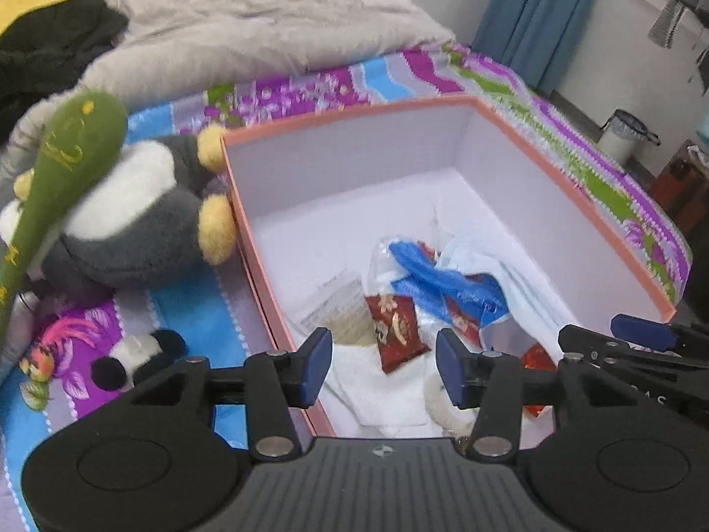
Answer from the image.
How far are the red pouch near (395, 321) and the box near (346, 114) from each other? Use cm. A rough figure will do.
Looks like 21 cm.
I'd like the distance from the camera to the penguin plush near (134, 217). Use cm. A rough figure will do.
26 cm or so.
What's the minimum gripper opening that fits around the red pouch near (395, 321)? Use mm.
Somewhere near 36 mm.
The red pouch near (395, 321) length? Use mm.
I make the red pouch near (395, 321) about 60 mm.
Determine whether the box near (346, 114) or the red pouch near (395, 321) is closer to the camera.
The red pouch is closest.
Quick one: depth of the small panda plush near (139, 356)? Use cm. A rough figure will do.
24 cm from the camera.
